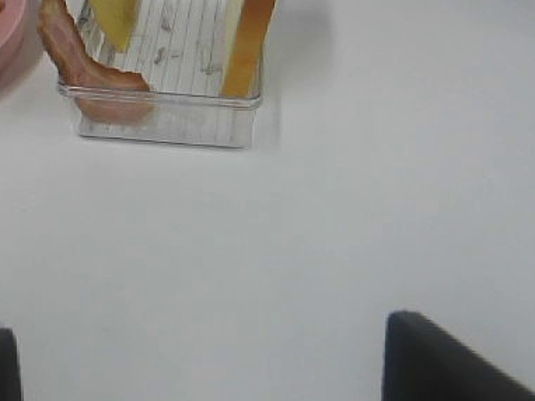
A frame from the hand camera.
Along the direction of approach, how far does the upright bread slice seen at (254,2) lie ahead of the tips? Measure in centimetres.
34.0 centimetres
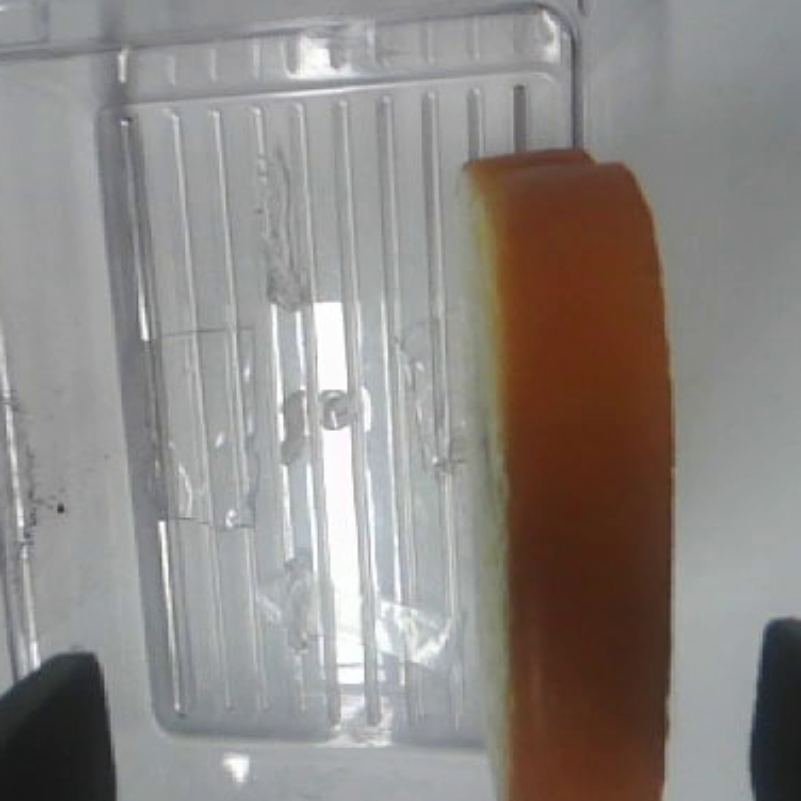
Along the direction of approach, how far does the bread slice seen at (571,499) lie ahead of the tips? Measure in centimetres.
0.5 centimetres
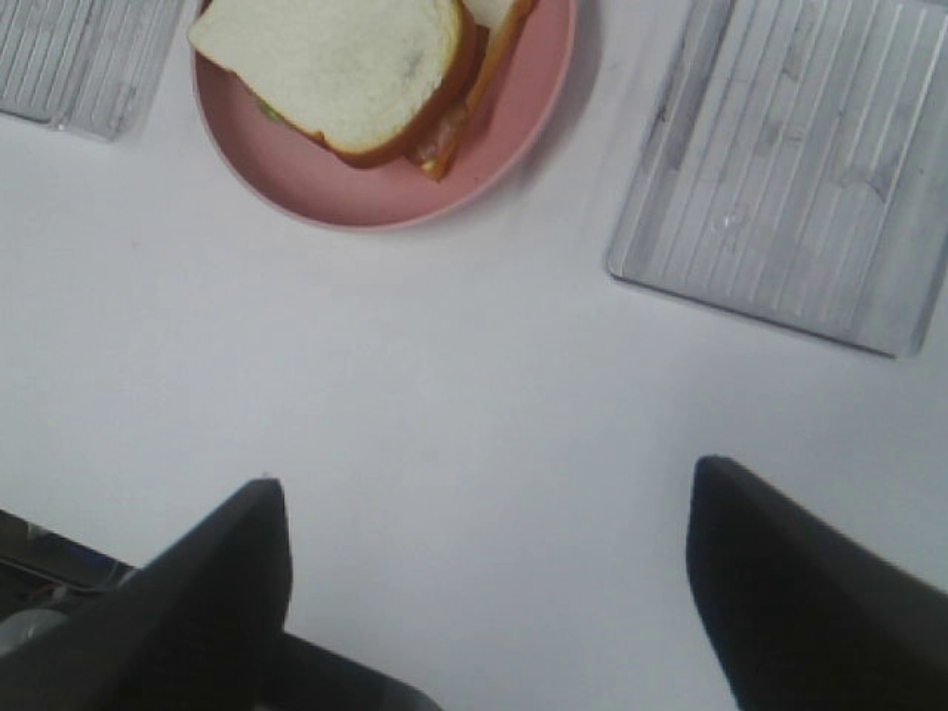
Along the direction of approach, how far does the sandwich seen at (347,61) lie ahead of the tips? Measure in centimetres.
27.5 centimetres
